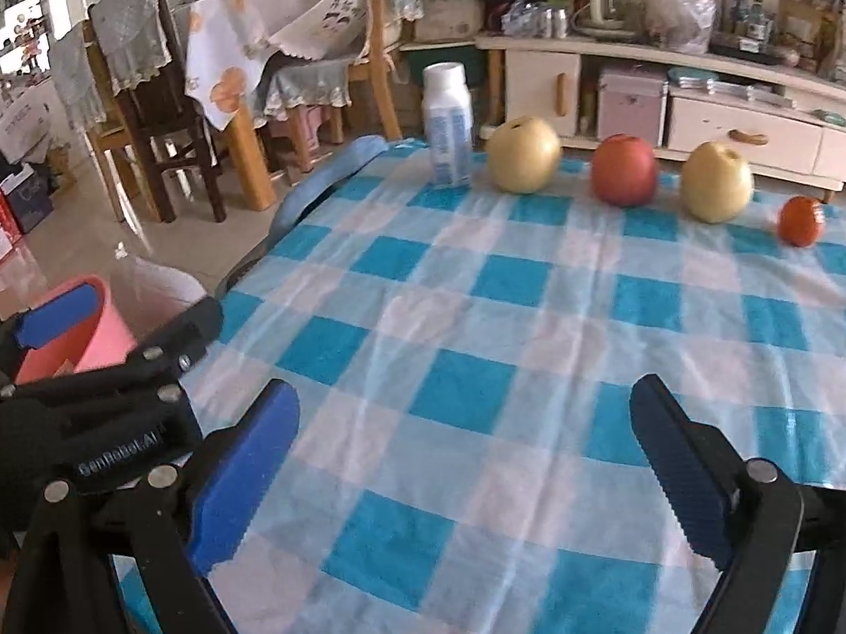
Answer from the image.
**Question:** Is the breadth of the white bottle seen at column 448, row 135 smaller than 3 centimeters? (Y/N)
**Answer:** N

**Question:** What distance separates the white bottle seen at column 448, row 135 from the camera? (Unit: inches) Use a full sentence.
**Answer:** Looking through the camera, the white bottle seen at column 448, row 135 is about 17.3 inches away.

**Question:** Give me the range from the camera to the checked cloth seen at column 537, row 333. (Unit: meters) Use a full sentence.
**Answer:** In camera coordinates, the checked cloth seen at column 537, row 333 has a depth of 0.303 meters.

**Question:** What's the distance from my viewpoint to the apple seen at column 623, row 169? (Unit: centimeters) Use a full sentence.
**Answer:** The estimated depth of the apple seen at column 623, row 169 from the camera is 39.8 centimeters.

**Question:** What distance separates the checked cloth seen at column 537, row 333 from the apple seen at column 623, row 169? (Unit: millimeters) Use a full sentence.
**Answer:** Going straight from the checked cloth seen at column 537, row 333 to the apple seen at column 623, row 169 covers 198 millimeters.

